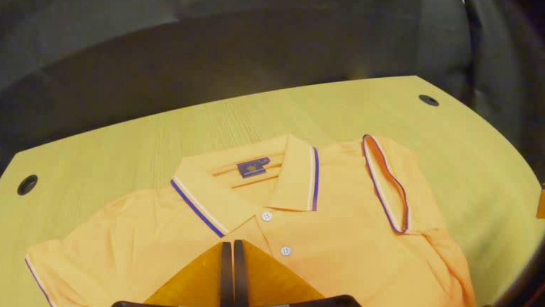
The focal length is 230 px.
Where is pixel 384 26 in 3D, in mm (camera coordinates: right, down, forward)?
(298, -341, 425)

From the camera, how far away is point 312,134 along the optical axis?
35.7 cm

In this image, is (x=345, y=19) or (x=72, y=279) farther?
(x=345, y=19)

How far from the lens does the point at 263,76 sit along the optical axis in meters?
0.453

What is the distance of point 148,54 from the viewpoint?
33.9 cm

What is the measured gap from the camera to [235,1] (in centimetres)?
31.7

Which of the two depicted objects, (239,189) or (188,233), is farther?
(239,189)

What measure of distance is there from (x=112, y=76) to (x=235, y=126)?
0.272 meters

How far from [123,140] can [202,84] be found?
0.659ft

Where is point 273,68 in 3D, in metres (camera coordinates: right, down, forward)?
(0.009, -0.203, 0.447)

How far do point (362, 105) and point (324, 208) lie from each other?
0.300m

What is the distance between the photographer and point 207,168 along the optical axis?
279 millimetres

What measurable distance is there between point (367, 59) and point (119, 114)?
23.47 inches

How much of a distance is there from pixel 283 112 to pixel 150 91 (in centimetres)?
26.6

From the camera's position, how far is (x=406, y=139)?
1.130 ft

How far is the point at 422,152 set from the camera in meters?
0.316

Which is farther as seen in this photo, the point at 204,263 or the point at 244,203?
the point at 244,203

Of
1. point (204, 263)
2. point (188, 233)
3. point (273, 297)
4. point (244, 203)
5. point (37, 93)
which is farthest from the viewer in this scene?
point (37, 93)

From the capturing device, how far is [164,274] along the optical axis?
16.5 centimetres

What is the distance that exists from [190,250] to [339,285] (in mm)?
146

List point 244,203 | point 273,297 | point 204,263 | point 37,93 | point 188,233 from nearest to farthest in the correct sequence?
point 273,297 → point 204,263 → point 188,233 → point 244,203 → point 37,93

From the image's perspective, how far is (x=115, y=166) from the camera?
0.950 ft

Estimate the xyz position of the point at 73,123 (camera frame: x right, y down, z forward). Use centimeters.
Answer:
(-43.1, -7.4, 35.1)
